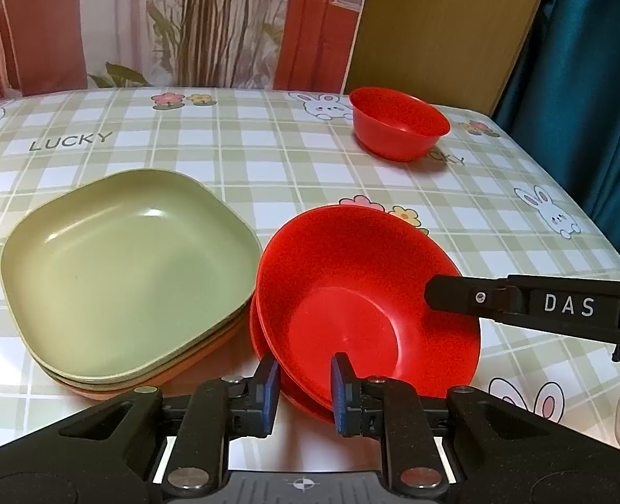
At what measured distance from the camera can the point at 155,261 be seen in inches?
9.16

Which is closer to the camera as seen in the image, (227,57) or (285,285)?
(285,285)

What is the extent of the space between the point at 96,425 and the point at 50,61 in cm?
56.5

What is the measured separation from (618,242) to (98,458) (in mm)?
649

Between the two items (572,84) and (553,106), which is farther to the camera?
(553,106)

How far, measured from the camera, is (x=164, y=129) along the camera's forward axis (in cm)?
38.1

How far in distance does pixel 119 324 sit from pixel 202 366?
5.2cm

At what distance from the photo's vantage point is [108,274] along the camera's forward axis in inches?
8.59

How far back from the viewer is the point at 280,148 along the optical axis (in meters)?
0.391

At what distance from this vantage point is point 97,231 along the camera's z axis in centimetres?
23.7

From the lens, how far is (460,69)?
585 millimetres

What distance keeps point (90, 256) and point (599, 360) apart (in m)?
0.412

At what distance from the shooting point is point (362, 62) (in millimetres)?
548

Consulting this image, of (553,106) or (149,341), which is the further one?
(553,106)

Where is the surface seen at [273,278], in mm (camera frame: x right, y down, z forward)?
(-16, 12, 175)

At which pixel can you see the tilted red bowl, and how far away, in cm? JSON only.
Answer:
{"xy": [365, 302], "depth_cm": 21.0}

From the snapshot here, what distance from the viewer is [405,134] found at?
1.219 feet

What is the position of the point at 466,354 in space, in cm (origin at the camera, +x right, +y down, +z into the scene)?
(7.4, 4.8, 17.3)
